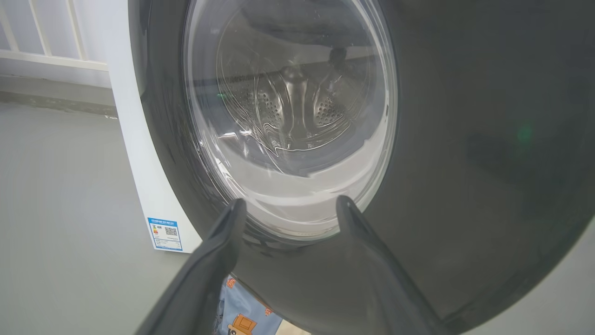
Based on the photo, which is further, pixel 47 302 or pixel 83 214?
pixel 83 214

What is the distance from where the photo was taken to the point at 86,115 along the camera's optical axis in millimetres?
1125

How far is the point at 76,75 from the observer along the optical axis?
1.18 meters

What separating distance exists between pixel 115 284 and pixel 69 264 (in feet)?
0.44

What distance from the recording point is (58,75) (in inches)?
46.44

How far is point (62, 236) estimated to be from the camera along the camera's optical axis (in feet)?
1.88

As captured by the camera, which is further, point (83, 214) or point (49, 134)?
point (49, 134)

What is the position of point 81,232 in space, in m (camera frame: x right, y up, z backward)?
(-0.586, -0.141, -0.595)

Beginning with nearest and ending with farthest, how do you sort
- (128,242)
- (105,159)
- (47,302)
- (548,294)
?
(47,302) < (128,242) < (548,294) < (105,159)

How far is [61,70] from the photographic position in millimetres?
1165

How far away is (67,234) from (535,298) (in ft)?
4.53

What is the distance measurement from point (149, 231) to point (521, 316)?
3.372 feet

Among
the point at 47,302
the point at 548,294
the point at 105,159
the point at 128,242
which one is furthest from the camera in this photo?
the point at 105,159

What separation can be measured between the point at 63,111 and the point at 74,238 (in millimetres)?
953

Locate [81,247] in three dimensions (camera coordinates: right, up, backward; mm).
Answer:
(-552, -171, -559)

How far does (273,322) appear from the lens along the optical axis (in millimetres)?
424

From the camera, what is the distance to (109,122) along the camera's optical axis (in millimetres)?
1105

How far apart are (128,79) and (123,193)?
0.53m

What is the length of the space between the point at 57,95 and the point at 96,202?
35.36 inches

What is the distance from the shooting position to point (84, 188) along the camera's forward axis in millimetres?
724

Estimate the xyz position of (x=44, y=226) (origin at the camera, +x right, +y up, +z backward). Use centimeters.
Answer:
(-68.8, -12.4, -58.5)

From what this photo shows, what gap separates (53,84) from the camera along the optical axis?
119.1 centimetres

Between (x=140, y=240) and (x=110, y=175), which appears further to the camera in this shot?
(x=110, y=175)
